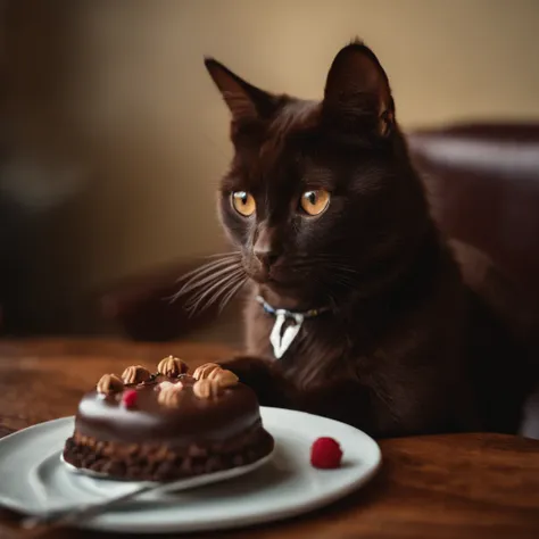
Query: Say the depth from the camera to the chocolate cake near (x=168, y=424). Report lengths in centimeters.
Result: About 65.7 centimeters
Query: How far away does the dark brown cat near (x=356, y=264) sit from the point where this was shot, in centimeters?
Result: About 84.2 centimeters
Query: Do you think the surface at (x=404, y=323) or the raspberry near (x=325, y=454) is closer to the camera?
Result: The raspberry near (x=325, y=454)
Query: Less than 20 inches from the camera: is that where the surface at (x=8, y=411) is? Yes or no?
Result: No
